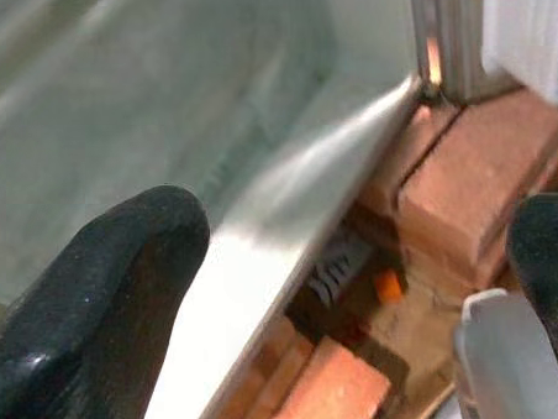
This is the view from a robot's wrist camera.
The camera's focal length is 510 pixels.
From where this photo was taken, how far away is the bricks at pixel (x=484, y=172)?
47.6cm
From where this photo was taken, how far away is pixel (x=277, y=282)?
43.2cm
From where this photo was taken, how far away is pixel (x=404, y=136)?
51.9cm
From where this photo was taken, how far away is pixel (x=332, y=141)?
48.5cm
From where this photo was taken, how far away is pixel (x=103, y=305)?
6.4cm
